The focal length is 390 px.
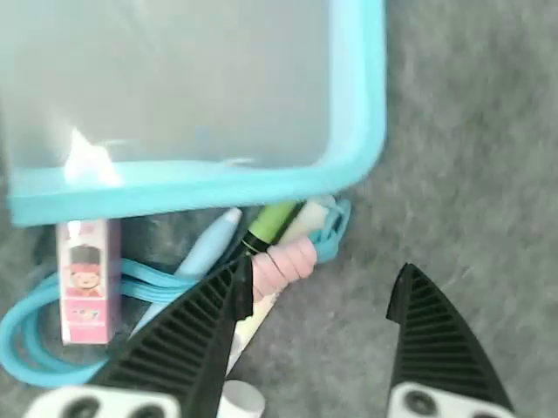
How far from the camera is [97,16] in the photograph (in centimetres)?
14.2

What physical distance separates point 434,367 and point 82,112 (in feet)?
0.464

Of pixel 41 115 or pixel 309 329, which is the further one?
pixel 309 329

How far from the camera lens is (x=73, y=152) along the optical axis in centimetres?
14.6

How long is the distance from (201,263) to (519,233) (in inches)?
5.35

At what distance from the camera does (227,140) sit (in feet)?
0.499

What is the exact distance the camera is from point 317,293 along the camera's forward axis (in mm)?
164

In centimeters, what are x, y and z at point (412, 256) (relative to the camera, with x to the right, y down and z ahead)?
(5.4, 2.0, 16.7)

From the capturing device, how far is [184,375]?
0.255 feet

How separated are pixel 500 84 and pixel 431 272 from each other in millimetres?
84

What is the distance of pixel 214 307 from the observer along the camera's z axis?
0.101 meters

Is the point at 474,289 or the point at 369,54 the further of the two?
the point at 474,289

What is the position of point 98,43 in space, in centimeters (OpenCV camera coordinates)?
(-6.8, -6.0, 14.3)

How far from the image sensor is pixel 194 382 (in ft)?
0.253

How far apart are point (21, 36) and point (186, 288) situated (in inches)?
4.27

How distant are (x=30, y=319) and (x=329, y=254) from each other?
0.115 m

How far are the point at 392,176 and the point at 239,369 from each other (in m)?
0.103

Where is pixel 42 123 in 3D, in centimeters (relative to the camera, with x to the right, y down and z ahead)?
(-8.9, -3.2, 14.4)

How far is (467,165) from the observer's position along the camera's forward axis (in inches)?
6.52

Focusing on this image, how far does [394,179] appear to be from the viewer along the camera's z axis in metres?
0.162

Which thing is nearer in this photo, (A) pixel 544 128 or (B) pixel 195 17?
(B) pixel 195 17
